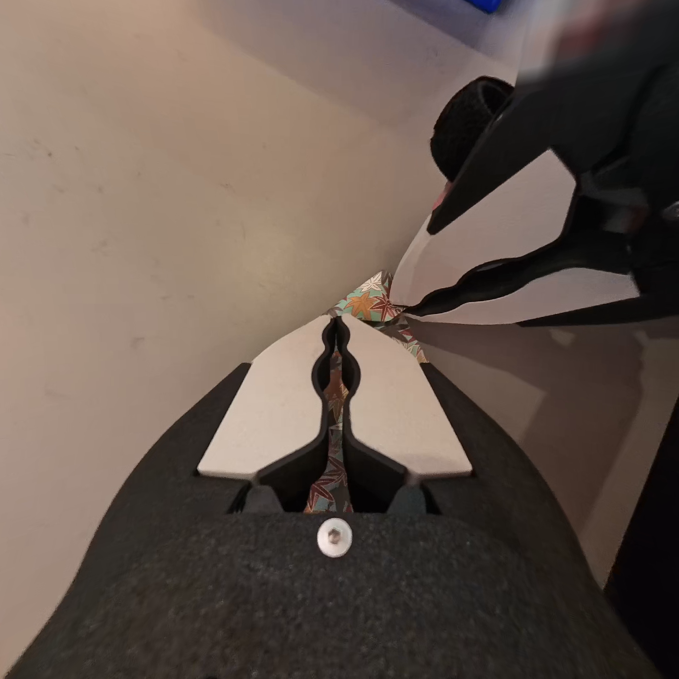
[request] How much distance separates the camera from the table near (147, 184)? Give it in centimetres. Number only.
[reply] 16.2
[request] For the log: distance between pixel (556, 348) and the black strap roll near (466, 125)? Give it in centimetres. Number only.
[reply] 13.5
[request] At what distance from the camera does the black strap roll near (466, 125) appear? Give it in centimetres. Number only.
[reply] 9.1
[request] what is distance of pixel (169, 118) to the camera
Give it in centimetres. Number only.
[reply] 16.8
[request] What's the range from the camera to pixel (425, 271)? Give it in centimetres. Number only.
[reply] 12.0
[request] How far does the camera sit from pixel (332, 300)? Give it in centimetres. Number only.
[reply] 16.1
